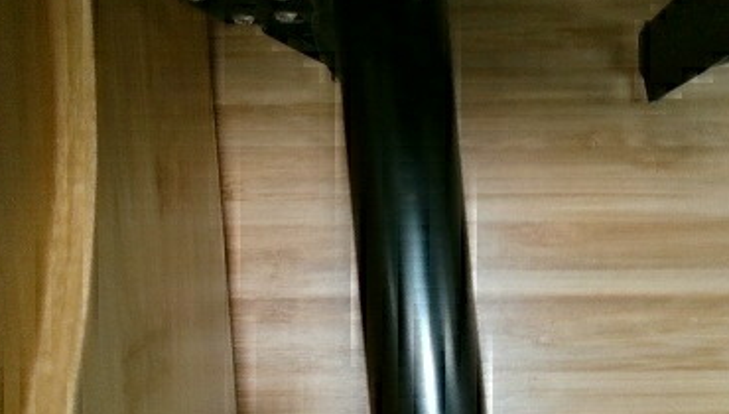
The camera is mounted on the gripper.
Compute the depth of point (257, 176) in camera coordinates. Give it in centimeters. -> 18 cm.
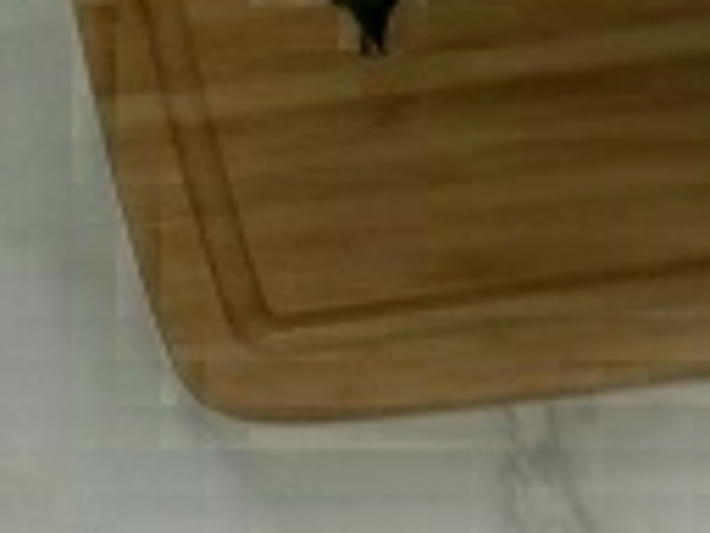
Compute the depth of point (701, 380) in camera coordinates. Give it in centimeters. -> 39 cm.
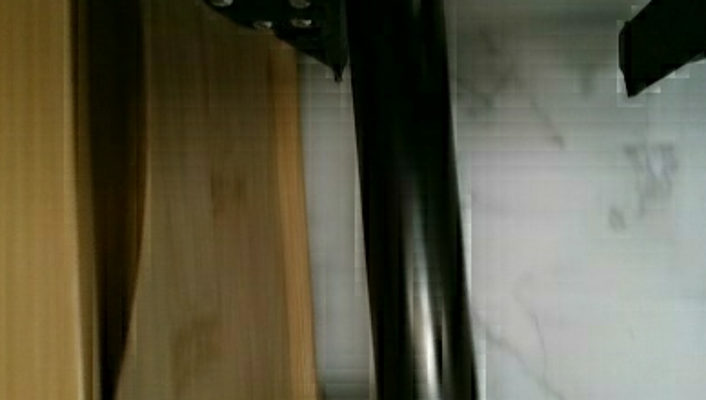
Compute the depth of point (635, 206) in camera coordinates. Give it in centimeters. -> 19 cm.
